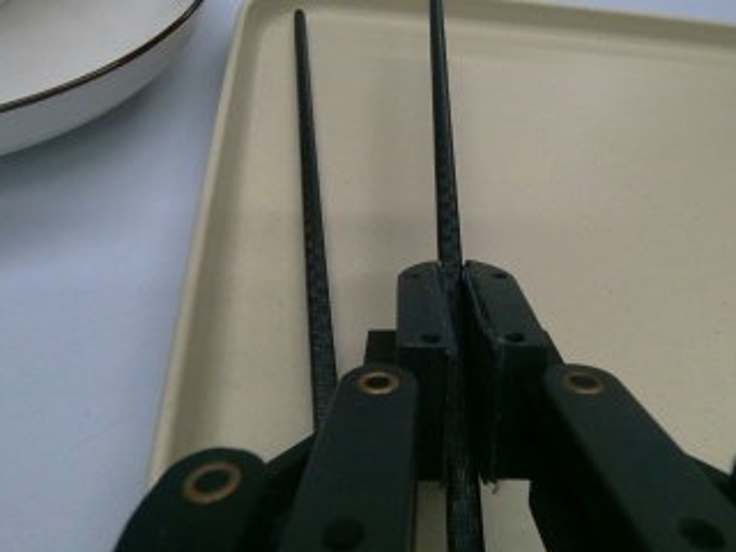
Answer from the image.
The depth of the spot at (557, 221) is 0.15m.
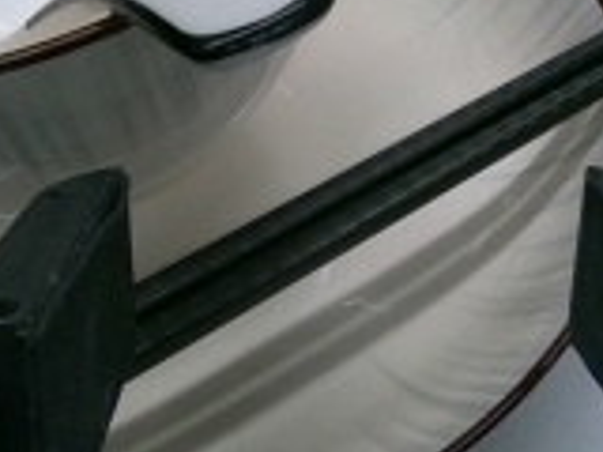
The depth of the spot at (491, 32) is 0.18m.
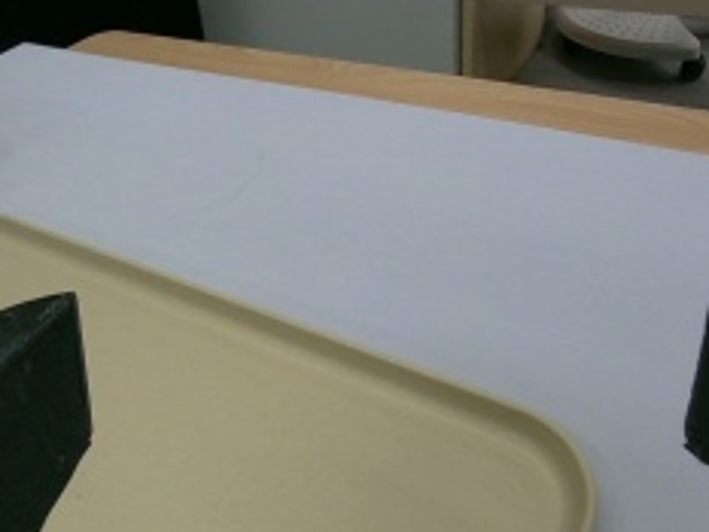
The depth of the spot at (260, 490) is 0.23m.
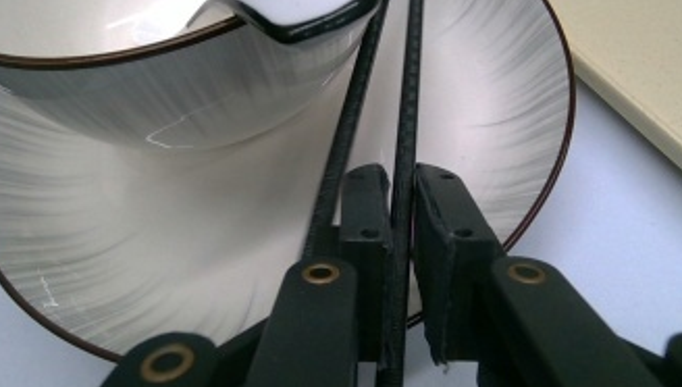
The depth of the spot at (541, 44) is 0.14m.
